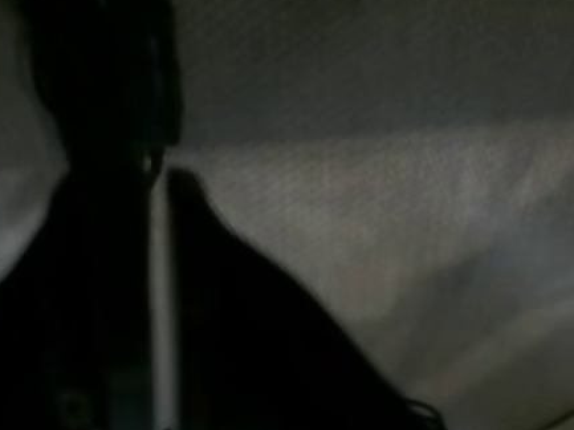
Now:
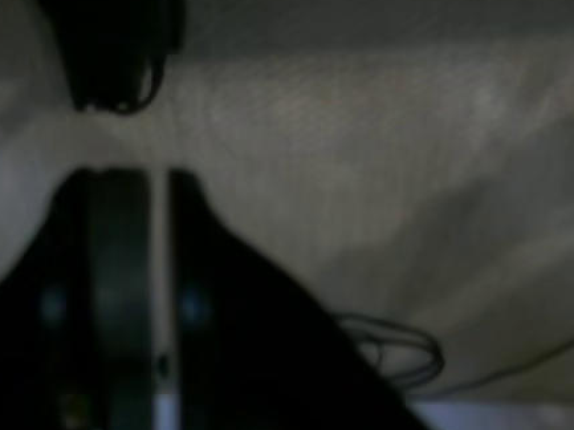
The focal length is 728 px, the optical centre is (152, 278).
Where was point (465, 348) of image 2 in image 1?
[467, 418]
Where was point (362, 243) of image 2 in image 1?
[359, 317]
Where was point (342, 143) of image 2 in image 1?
[335, 224]
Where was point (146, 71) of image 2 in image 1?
[145, 160]
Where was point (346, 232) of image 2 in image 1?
[343, 307]
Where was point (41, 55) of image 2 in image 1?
[45, 147]
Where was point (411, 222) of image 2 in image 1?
[406, 296]
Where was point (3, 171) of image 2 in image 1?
[9, 255]
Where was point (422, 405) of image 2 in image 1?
out of view
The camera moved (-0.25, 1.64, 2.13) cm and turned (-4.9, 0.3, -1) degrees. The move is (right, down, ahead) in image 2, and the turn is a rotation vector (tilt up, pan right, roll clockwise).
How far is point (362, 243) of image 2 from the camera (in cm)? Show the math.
Same point in image 1: (359, 317)
Lens distortion: small
With the camera's turn undone = (359, 317) rotated by (4.9, -0.3, 1) degrees = (354, 258)
Shift in y = 258 - 243 = 15 px
Pixels from centre = 258 - 278 = -20 px
Depth = (focal length * move down - pixels from centre * move ahead) / shift = (728 * 1.64 - (-20) * 2.13) / 15 = (1193.92 - (-42.6)) / 15 = 1236.52 / 15 = 82.4 cm
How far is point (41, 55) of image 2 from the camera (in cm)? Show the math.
Same point in image 1: (45, 147)
Lens distortion: small
With the camera's turn undone = (45, 147) rotated by (4.9, -0.3, 1) degrees = (42, 79)
Shift in y = 79 - 55 = 24 px
Pixels from centre = 79 - 278 = -199 px
Depth = (focal length * move down - pixels from centre * move ahead) / shift = (728 * 1.64 - (-199) * 2.13) / 24 = (1193.92 - (-423.87)) / 24 = 1617.79 / 24 = 67.4 cm
